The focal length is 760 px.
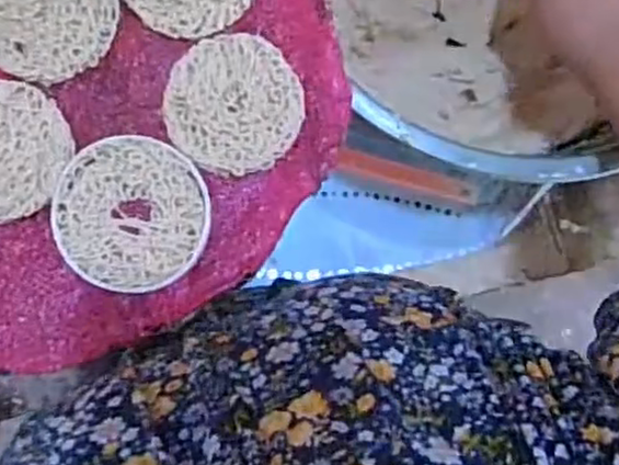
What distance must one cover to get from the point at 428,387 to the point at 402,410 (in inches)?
0.61

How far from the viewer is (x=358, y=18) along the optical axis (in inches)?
23.82

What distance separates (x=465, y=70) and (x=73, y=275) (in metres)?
0.350

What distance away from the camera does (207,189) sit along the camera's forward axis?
16.99 inches

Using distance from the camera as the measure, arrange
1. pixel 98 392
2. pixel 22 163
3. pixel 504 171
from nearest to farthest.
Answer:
pixel 98 392 < pixel 22 163 < pixel 504 171

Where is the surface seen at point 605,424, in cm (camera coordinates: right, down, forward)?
(10.5, 6.8, 26.8)

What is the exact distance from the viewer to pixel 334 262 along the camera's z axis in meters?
0.663

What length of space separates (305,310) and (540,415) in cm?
13.5

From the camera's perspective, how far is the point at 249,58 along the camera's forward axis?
44.0 centimetres

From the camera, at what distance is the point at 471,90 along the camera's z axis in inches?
23.74

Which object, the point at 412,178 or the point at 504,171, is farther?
the point at 412,178

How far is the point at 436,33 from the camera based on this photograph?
2.006 feet

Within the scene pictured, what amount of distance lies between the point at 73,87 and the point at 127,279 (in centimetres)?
11.5

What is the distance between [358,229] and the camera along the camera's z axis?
0.665 m

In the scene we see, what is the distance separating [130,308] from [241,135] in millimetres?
117

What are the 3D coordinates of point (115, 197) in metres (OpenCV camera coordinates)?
(-0.110, -0.020, 0.429)

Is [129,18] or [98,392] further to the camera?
[129,18]

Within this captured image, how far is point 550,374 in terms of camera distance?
0.302m

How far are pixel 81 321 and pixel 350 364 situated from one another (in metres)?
0.174

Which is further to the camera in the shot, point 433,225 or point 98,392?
point 433,225

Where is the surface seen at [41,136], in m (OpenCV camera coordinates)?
(-0.151, -0.054, 0.426)

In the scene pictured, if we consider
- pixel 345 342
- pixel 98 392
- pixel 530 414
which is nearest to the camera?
pixel 530 414

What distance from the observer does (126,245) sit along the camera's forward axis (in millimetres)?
426
